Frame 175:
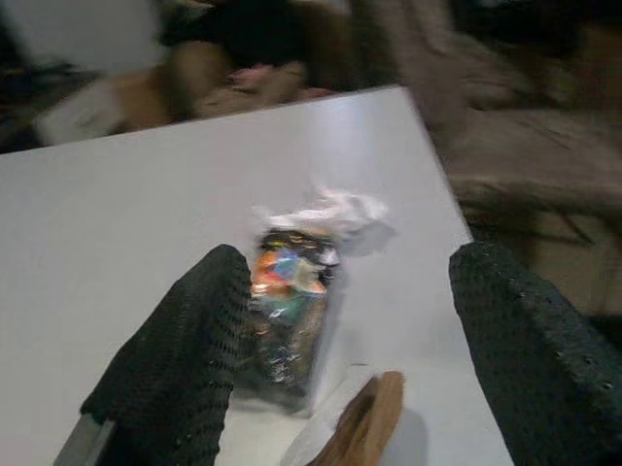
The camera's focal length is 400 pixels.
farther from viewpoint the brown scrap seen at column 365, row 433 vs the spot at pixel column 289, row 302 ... the spot at pixel column 289, row 302
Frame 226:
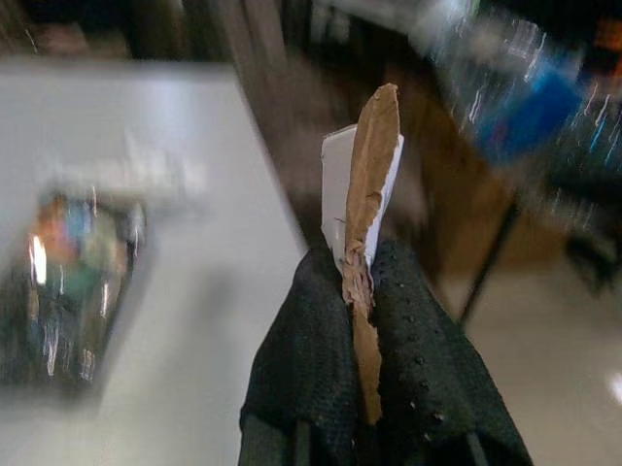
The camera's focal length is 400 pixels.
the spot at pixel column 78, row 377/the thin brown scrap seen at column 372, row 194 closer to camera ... the thin brown scrap seen at column 372, row 194
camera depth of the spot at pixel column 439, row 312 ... 6.7 centimetres
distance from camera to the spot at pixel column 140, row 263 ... 23.8 centimetres
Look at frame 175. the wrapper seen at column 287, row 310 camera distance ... 23.9 centimetres
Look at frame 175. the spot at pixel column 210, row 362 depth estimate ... 7.2 centimetres
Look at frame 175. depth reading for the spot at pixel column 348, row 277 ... 29.1 centimetres
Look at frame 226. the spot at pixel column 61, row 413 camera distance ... 16.3 centimetres
